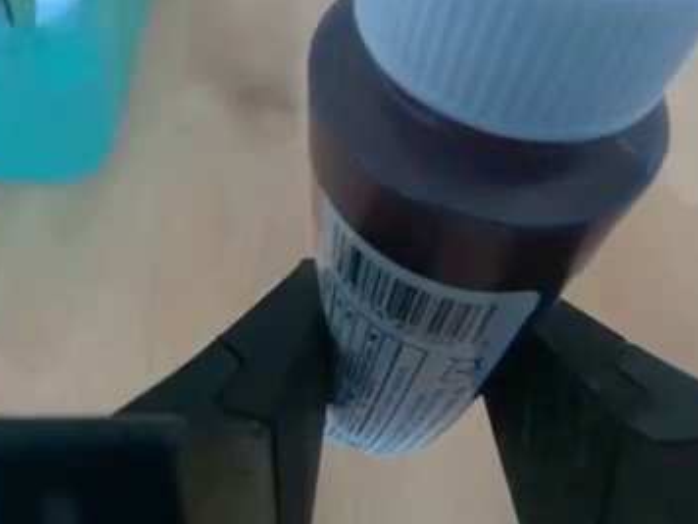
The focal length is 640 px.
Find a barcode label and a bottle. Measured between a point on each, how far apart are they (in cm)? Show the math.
Barcode label: at (448, 320), depth ≈ 6.5 cm
Bottle: at (508, 36), depth ≈ 4.3 cm
Difference across the image ≈ 2.4 cm
Depth difference = 6.5 - 4.3 = 2.2 cm
Straight-line distance = √(difference across the image² + depth difference²) = √(2.4² + 2.2²) = 3.3 cm
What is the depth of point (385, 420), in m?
0.090
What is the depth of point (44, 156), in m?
0.200
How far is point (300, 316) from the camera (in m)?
0.081
